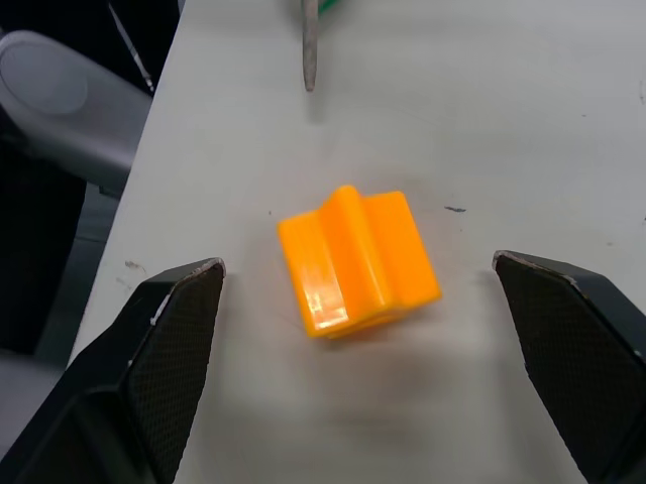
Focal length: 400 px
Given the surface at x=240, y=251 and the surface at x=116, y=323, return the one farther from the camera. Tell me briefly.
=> Farther: the surface at x=240, y=251
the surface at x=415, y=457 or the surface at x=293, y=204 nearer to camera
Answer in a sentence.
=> The surface at x=415, y=457 is closer.
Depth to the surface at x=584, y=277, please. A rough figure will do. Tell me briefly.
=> About 3 in.
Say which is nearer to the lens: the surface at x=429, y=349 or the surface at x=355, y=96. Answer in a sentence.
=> The closer one is the surface at x=429, y=349.
